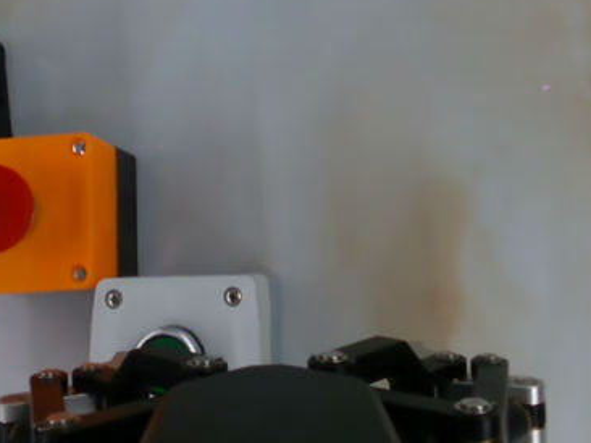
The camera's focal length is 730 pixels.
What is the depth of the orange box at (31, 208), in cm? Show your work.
True size ≈ 7.1 cm
Edge pixels: (29, 137), (35, 291)
Size in the image = sqrt((35 - 29)^2 + (291 - 137)^2) = 154 px
Depth = focal length * true size / size in the image = 730 * 7.1 / 154 = 33.7 cm
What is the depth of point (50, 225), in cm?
33.5
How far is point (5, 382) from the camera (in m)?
0.396
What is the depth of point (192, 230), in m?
0.393
